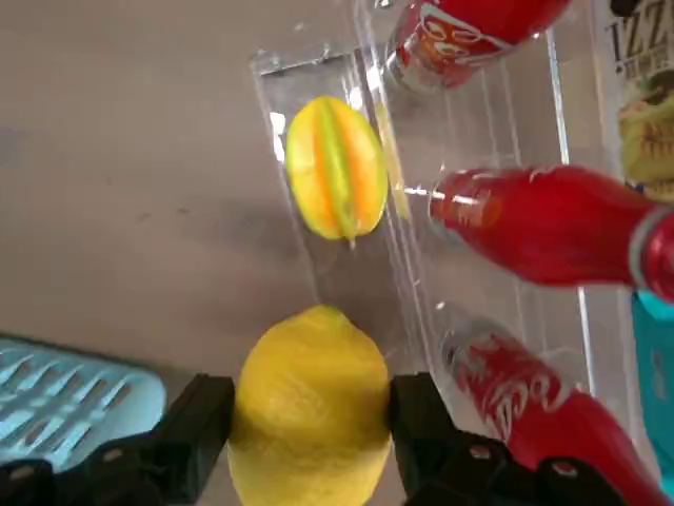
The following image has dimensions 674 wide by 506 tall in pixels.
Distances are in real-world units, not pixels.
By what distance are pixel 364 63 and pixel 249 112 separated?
10.0 cm

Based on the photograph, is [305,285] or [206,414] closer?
[206,414]

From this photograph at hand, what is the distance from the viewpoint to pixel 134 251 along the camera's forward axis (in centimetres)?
34.2

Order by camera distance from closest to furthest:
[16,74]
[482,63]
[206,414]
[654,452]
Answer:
[206,414], [482,63], [654,452], [16,74]

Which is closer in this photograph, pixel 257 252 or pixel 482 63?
pixel 482 63

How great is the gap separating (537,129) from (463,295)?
0.156 m

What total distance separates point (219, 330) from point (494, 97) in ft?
1.010

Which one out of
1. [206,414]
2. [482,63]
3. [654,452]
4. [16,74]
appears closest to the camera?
[206,414]

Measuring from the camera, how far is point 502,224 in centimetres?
17.1

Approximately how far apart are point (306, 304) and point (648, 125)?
0.874ft

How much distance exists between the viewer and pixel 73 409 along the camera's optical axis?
0.362 meters

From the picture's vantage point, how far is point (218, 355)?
0.364m

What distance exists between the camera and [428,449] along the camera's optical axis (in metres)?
0.101

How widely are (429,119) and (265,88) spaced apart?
5.33 inches

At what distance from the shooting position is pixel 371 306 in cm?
36.5

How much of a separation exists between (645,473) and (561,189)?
0.377ft

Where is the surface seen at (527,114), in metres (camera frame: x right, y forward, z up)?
(0.158, 0.342, 0.121)

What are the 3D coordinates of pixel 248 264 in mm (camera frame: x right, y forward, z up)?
(-79, 350, -6)

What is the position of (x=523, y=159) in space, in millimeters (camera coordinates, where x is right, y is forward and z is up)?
(158, 349, 84)

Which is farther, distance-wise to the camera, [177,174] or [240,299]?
[240,299]

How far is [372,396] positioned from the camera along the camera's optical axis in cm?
12.8

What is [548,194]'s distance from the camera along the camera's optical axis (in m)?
0.150

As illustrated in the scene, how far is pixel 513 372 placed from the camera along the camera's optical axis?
21.3cm
